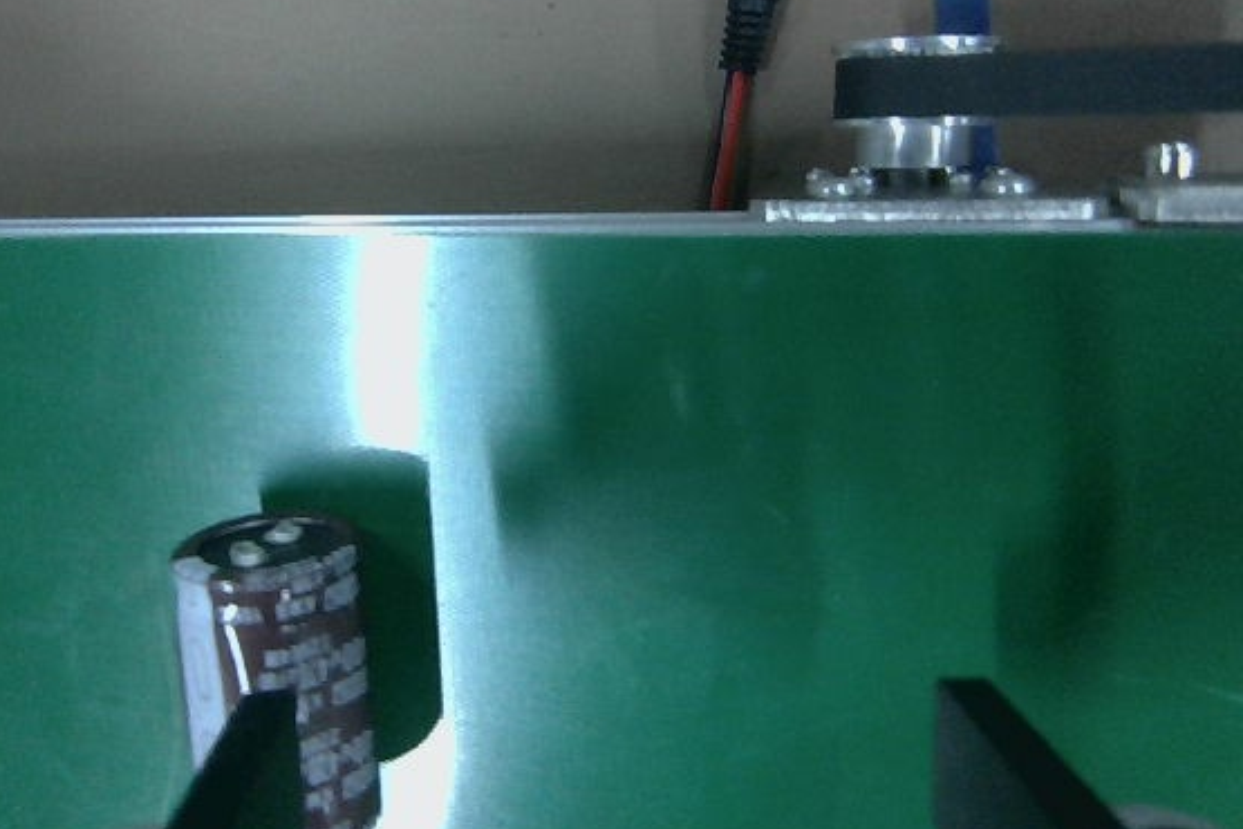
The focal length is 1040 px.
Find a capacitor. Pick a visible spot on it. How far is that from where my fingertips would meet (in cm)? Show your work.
Where the fingertips would meet: at (610, 705), depth ≈ 16.0 cm
Capacitor: at (269, 623), depth ≈ 16.9 cm
Forward = object depth - fingertip depth = 16.9 - 16.0 = 0.9 cm
Right of the fingertips ≈ -5.5 cm
Down from the fingertips ≈ -1.0 cm
Straight-line distance = √(forward² + right² + down²) = √(0.9² + (-5.5)² + (-1.0)²) = 5.7 cm
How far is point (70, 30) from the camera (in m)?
0.256
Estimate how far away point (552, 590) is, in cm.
17.7
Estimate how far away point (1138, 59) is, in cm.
15.1
